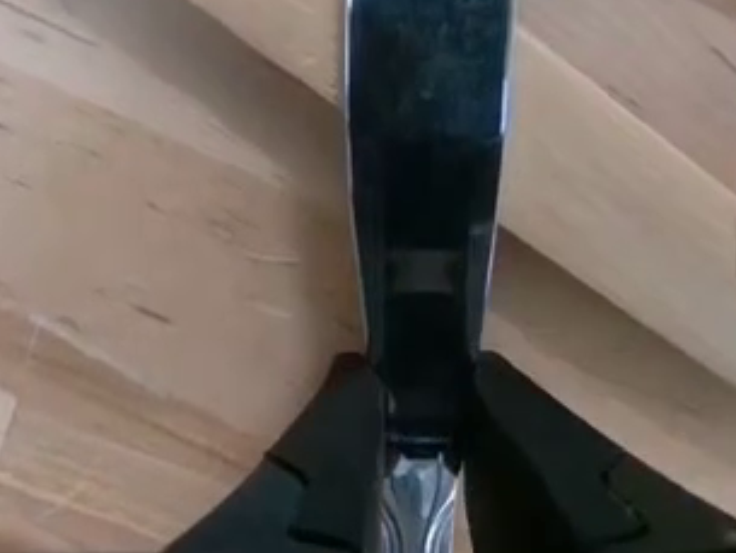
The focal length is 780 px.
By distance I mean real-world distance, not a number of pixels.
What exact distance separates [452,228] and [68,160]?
0.050 metres

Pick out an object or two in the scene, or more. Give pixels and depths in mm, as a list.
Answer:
- slim silver utensil (433, 105): 89 mm
- pale wooden handle (652, 223): 96 mm
- flat part narrows (418, 365): 99 mm

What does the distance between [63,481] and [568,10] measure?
3.73 inches

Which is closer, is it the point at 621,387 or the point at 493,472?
the point at 493,472

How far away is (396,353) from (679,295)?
3.6 cm

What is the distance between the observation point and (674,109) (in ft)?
0.320

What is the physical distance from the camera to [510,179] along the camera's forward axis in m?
0.093

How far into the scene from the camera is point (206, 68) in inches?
3.80

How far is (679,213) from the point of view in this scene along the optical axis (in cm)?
9.6

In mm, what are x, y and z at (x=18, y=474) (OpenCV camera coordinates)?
(-51, 29, 114)

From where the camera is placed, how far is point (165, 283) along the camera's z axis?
10.5 cm

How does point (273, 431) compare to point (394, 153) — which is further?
point (273, 431)

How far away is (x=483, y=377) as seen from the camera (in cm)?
9.5

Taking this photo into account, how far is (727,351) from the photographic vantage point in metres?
0.101

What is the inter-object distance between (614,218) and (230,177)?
48 mm

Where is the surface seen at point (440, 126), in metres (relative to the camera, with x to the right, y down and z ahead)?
(0.008, -0.017, 0.090)

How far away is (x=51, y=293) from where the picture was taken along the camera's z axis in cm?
10.5
